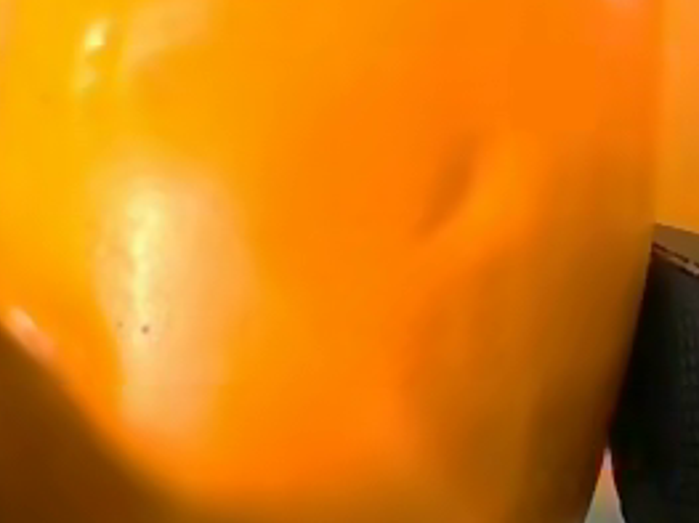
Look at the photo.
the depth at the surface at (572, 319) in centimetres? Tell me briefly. Roughly 7.8 centimeters.
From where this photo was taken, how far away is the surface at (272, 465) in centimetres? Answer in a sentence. Its depth is about 7.0 centimeters.
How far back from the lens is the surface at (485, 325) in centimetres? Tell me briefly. Somewhere near 7.3 centimeters.
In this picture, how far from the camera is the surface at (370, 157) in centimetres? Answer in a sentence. I'd estimate 6.9 centimeters.
